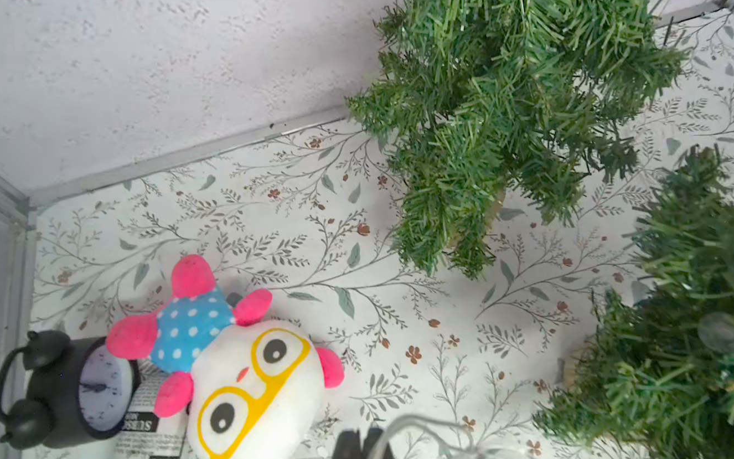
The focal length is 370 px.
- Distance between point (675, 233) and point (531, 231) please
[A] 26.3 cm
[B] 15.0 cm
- A
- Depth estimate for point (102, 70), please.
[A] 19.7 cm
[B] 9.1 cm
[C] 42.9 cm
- C
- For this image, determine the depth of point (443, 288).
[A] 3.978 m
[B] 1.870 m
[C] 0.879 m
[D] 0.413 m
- D
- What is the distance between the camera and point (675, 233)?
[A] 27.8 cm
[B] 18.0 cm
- B
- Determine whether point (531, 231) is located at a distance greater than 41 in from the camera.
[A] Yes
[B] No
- B
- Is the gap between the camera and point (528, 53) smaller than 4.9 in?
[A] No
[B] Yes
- A
